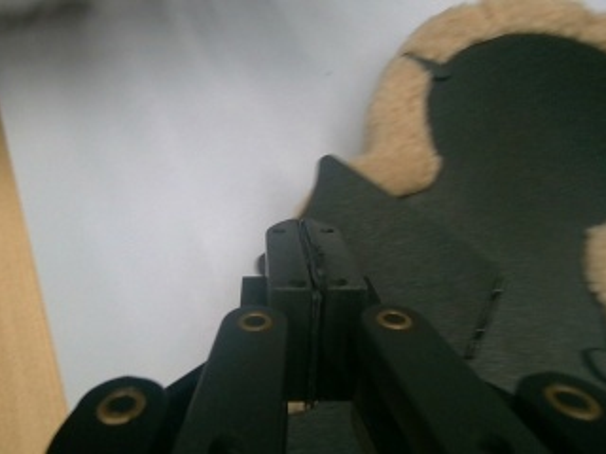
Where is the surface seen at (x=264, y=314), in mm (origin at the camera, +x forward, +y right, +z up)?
(72, -7, -15)

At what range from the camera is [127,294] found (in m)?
0.162

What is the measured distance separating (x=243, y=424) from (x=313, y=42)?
0.202 m

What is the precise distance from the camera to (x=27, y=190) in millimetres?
178

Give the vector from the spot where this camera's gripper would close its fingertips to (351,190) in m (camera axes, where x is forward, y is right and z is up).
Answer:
(0.026, 0.018, 0.019)

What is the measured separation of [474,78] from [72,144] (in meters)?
0.180

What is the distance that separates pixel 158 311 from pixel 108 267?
1.15 inches

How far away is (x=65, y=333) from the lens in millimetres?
155

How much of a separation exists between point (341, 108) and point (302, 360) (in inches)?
5.66

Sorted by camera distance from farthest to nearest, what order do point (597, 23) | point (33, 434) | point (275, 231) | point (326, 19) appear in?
point (326, 19) → point (597, 23) → point (33, 434) → point (275, 231)

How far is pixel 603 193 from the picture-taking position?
0.154 metres

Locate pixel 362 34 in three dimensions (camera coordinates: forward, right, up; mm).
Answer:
(214, 30, 99)

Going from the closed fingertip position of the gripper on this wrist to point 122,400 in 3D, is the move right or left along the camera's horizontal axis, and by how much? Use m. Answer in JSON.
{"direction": "left", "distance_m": 0.023}

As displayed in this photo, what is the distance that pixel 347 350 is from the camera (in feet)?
0.264

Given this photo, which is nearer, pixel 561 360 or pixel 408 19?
pixel 561 360

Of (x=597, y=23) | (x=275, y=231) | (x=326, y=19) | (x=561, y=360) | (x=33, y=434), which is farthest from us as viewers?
(x=326, y=19)

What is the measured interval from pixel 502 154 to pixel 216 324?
12.6cm

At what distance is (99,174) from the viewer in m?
0.181

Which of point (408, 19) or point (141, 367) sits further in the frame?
point (408, 19)

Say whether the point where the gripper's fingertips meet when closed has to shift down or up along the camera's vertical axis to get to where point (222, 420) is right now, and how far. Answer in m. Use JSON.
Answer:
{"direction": "down", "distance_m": 0.017}

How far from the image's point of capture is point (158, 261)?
167 millimetres

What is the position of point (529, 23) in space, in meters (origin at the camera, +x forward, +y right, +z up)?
(0.180, 0.094, 0.085)

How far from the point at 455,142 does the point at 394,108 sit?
0.026 meters

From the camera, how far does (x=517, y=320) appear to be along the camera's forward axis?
0.136 metres

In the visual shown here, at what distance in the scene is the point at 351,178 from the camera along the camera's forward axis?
141 mm

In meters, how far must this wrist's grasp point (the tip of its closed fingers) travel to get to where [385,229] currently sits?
0.033
